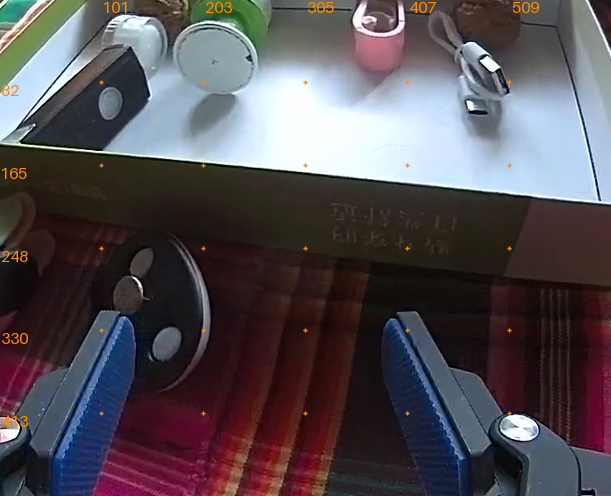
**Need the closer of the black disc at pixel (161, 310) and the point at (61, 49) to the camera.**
The black disc at pixel (161, 310)

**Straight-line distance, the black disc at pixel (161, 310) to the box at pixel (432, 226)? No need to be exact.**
About 73 mm

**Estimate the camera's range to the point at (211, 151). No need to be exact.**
About 194 mm

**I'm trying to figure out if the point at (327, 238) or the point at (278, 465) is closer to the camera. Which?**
The point at (278, 465)

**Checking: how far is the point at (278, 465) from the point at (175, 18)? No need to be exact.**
About 193 mm

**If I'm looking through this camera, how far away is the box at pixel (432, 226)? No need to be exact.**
About 139 mm

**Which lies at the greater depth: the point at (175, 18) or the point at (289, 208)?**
The point at (175, 18)

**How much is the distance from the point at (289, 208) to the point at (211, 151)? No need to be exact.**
About 62 mm

